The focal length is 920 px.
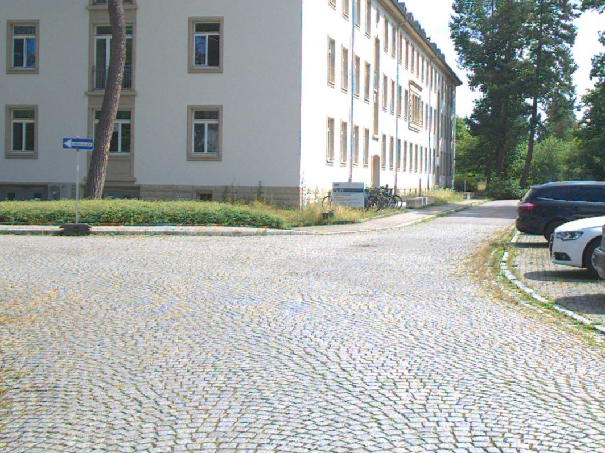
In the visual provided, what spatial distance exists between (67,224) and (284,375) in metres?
20.9

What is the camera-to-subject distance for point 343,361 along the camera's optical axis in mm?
7685

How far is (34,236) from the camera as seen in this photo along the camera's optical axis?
77.4 ft

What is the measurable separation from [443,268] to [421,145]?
59.4 metres

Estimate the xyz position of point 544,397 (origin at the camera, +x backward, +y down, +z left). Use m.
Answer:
(-6.51, 1.17, -1.73)

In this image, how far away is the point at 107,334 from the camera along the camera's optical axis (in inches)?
370

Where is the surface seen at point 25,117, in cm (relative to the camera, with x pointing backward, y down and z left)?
(-4498, -501, 1320)

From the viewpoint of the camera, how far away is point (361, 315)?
1029cm

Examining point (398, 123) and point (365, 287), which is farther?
point (398, 123)

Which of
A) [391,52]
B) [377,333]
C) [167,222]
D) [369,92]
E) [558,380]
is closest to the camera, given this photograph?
[558,380]

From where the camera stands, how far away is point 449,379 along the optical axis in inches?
274

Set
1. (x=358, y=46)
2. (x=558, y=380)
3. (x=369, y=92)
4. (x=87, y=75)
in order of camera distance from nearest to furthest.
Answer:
(x=558, y=380)
(x=87, y=75)
(x=358, y=46)
(x=369, y=92)

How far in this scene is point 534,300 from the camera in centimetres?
1244

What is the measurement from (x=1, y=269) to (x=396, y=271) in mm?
6559

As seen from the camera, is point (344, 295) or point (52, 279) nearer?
point (344, 295)

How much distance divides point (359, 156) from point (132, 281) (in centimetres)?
3657

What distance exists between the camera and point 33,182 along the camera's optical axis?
4111 centimetres

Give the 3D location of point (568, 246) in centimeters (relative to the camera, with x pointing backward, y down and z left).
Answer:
(-1527, 34, -449)

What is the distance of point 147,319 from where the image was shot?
400 inches

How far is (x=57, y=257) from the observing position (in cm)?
1748

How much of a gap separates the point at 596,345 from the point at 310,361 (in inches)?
121

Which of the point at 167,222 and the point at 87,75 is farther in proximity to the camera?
the point at 87,75

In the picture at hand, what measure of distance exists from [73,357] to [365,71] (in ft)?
145
